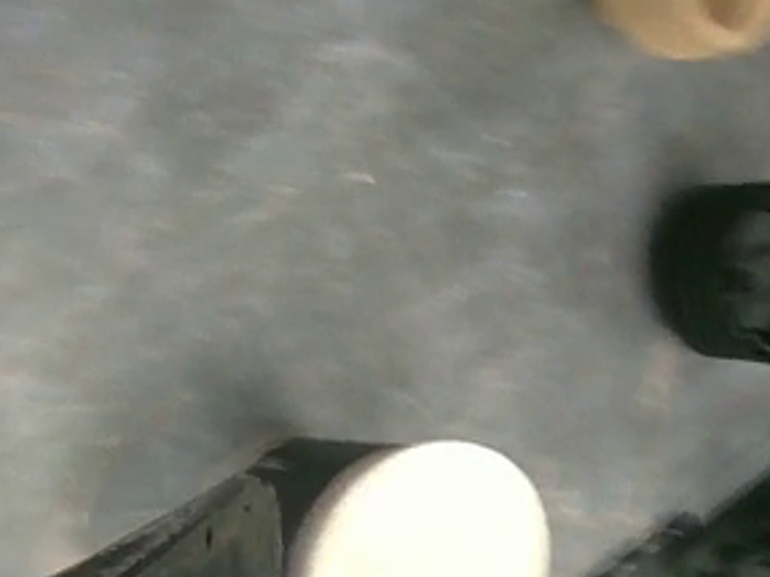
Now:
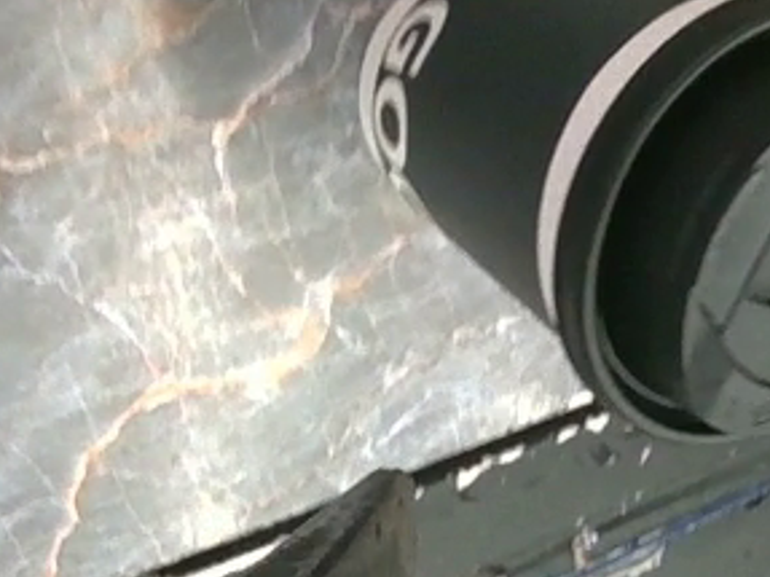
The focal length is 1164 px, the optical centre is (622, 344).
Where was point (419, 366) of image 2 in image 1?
out of view
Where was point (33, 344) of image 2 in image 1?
out of view
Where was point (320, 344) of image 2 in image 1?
out of view
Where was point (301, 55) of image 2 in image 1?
hidden
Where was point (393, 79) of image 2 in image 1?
hidden
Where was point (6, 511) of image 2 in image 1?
out of view
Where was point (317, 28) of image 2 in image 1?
hidden
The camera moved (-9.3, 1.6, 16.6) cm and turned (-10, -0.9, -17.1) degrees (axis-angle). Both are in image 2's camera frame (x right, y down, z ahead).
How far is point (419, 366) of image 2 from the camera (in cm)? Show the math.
Same point in image 1: out of view, so can't triangulate
Depth ≈ 32.2 cm
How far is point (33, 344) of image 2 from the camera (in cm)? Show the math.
Same point in image 1: out of view, so can't triangulate
Depth ≈ 25.2 cm
